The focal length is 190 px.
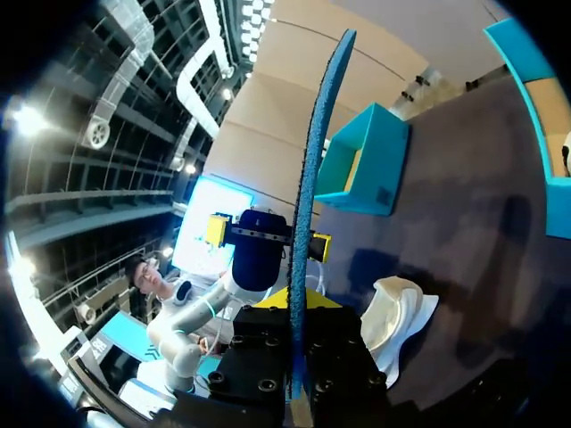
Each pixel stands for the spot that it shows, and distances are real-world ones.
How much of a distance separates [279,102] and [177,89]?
9.930 feet

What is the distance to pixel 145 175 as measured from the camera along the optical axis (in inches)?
158.43

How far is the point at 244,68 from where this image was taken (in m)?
4.527

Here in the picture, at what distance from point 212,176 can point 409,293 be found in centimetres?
214.5

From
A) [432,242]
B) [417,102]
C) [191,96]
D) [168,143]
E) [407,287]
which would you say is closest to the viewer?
[407,287]

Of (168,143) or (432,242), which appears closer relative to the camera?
(432,242)

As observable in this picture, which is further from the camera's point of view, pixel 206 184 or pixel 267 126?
pixel 267 126

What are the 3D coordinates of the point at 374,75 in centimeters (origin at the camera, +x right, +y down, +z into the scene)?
(86.8, -164.4, 154.5)

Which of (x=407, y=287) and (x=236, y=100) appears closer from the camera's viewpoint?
(x=407, y=287)

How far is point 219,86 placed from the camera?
15.358 ft

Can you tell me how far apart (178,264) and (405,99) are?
3301 mm

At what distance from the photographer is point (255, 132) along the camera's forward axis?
76.21 inches

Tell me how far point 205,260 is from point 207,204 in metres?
0.598

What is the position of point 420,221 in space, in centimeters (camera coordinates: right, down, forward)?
(26.8, 0.5, 34.9)

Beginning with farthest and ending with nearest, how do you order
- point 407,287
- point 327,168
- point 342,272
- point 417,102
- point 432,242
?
point 417,102 > point 327,168 > point 342,272 > point 432,242 > point 407,287

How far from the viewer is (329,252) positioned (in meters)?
0.749

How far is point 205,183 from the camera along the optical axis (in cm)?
179.2

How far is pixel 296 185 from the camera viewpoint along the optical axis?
2.124 m

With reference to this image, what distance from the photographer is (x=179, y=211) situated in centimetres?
523.4

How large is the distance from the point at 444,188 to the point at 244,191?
6.136 ft

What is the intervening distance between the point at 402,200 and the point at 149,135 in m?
5.704

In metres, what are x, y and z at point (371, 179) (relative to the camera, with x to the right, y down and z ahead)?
(0.185, -0.100, 0.441)

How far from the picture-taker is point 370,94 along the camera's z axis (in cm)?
181.0
